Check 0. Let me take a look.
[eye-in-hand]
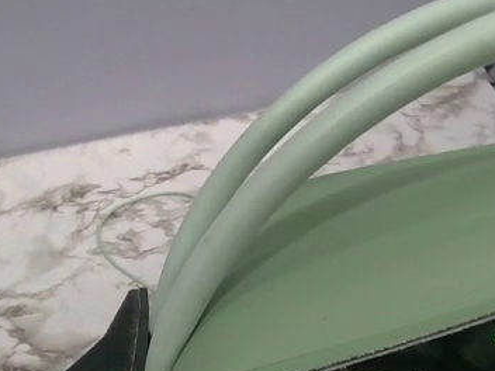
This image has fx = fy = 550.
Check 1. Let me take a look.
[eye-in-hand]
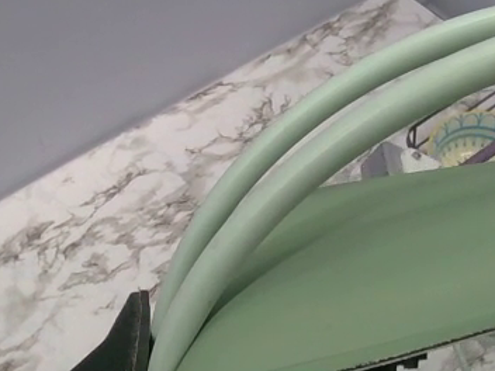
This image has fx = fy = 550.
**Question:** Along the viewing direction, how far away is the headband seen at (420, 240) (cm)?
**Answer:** 8.5 cm

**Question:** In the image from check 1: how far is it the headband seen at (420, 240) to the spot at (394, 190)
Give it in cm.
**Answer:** 1.5 cm

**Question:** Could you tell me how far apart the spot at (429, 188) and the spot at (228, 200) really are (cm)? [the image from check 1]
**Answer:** 3.4 cm

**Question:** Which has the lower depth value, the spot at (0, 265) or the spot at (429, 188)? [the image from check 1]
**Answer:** the spot at (429, 188)

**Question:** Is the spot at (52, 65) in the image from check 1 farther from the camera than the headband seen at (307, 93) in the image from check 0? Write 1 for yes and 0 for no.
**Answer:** 1

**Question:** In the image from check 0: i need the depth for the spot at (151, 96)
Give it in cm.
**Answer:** 74.6 cm

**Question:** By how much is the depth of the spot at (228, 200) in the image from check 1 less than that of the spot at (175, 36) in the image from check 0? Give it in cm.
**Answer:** 57.7 cm

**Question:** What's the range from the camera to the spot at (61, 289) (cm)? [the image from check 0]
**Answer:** 62.7 cm

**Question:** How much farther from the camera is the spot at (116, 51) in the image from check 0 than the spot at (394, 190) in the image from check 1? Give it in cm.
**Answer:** 56.3 cm

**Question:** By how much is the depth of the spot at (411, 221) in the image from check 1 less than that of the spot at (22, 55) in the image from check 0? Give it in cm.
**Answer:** 52.2 cm

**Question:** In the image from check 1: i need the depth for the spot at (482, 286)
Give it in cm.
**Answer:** 7.6 cm

